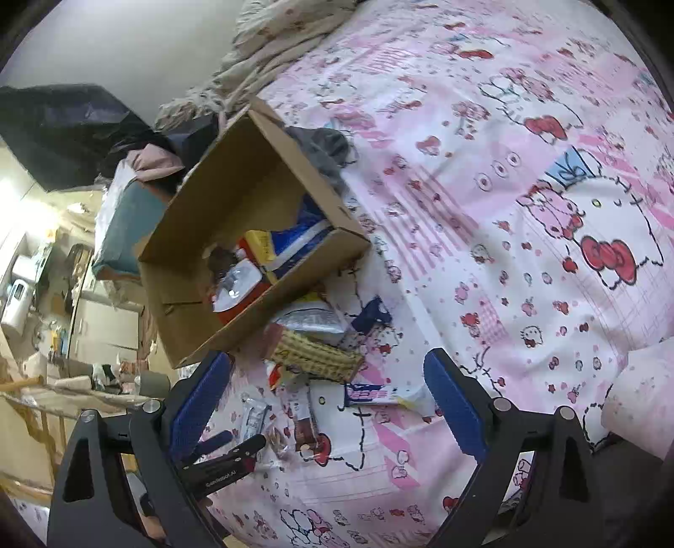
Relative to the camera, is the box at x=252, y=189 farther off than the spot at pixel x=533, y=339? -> Yep
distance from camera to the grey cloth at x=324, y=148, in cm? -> 32.6 cm or so.
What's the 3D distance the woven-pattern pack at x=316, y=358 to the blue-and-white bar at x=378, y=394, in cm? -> Around 6.4 cm, point to point.
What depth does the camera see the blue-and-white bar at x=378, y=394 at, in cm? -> Looks like 20.3 cm.
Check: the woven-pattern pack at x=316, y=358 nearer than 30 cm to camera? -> Yep
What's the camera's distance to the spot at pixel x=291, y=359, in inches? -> About 8.6 in from the camera.
